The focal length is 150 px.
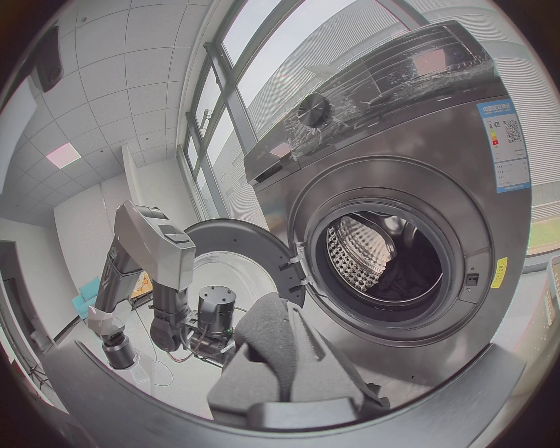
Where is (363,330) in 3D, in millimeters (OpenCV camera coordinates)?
(231, 298, 335)

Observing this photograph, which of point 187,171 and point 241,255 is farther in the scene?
point 187,171

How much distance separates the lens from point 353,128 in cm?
19.2

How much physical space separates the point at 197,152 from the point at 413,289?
3.219 m

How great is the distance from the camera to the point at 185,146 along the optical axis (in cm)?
314.4

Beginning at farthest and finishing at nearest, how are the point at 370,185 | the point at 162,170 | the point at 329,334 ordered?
the point at 162,170 > the point at 329,334 > the point at 370,185

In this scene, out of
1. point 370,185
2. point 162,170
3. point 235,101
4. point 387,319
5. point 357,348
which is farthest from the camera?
point 162,170

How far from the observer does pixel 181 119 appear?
233.5 cm

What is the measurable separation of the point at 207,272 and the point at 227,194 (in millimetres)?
2138

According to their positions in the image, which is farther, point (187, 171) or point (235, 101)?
point (187, 171)

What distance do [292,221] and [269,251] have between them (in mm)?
99

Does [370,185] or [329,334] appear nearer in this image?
[370,185]

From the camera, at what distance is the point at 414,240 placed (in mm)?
404

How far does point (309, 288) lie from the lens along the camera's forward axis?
46.1cm

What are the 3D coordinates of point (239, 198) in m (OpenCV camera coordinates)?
(-0.561, -0.349, 2.058)

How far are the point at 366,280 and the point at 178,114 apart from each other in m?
3.645

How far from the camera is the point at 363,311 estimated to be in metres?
0.344

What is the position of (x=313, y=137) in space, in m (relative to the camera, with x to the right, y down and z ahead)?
(0.059, -0.153, 0.245)

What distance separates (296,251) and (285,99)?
115.4 cm

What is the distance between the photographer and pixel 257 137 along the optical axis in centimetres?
134.9

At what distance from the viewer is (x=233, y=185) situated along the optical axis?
205.3 cm

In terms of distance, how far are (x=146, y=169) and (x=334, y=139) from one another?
15.258 ft

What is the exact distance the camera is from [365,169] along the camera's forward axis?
0.704 ft
